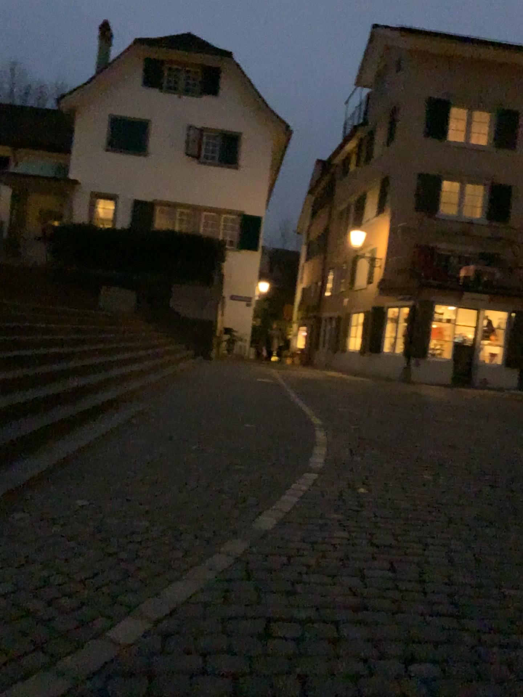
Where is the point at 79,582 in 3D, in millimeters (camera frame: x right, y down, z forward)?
(-855, 1140, 2740)

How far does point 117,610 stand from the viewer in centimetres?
257

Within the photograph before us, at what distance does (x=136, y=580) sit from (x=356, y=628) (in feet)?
3.53

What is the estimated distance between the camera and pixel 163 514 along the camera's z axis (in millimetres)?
3766

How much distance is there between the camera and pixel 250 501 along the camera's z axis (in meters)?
4.32

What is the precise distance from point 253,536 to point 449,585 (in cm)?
117

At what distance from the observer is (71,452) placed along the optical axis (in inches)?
188

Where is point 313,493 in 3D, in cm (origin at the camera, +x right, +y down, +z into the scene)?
(42, 122, 467)

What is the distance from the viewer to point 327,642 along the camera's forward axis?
246 centimetres

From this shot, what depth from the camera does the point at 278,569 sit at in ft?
10.4

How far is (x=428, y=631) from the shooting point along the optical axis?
8.59ft

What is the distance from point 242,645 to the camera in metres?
2.39

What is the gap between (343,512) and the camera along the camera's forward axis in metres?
4.24

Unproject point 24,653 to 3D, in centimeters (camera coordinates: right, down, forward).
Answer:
(-89, 117, 218)
